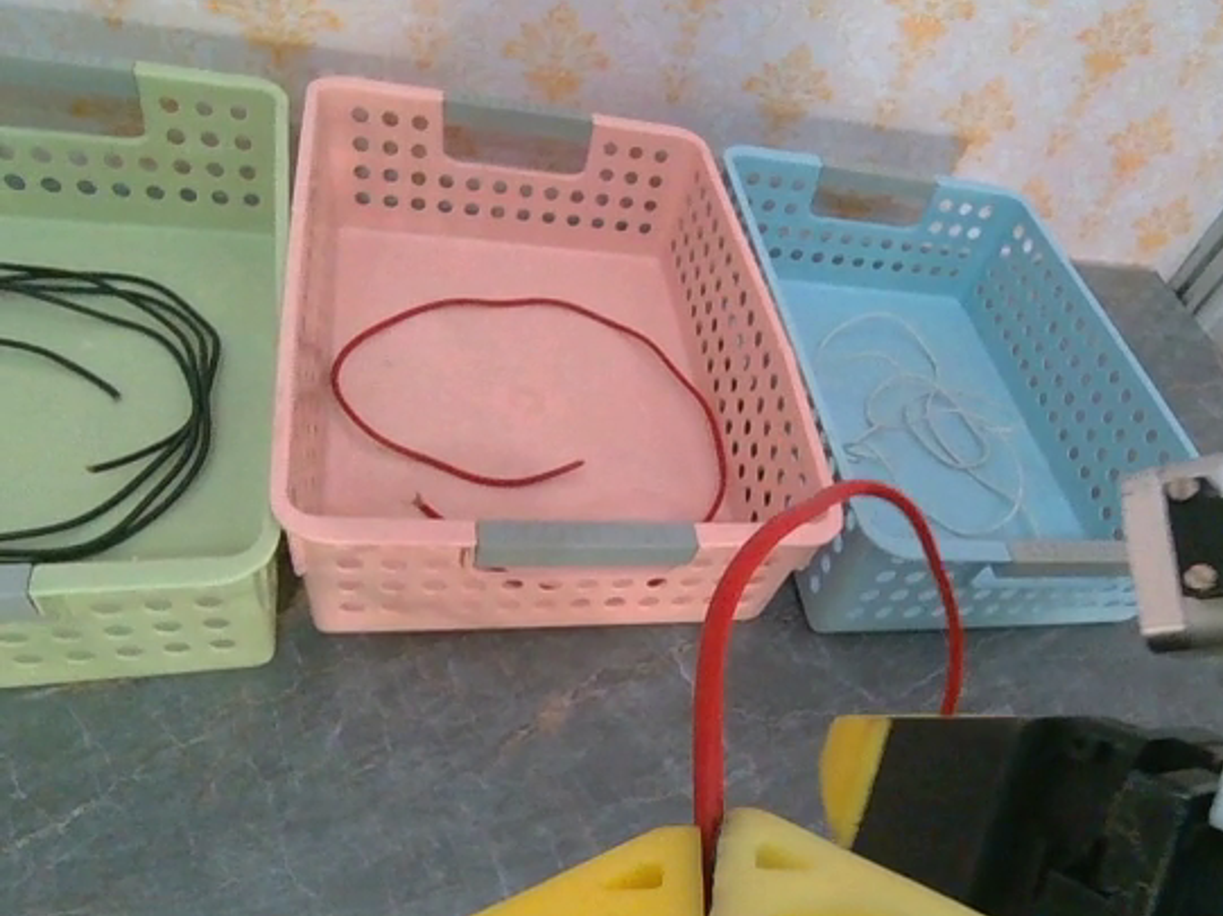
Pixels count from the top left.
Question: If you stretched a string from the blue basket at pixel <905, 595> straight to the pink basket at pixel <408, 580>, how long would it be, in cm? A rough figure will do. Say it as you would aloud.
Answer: twenty-one centimetres

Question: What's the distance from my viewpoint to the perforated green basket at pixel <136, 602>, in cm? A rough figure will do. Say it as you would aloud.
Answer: twenty-eight centimetres

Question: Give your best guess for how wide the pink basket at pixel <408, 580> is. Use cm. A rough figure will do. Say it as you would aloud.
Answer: twenty-one centimetres

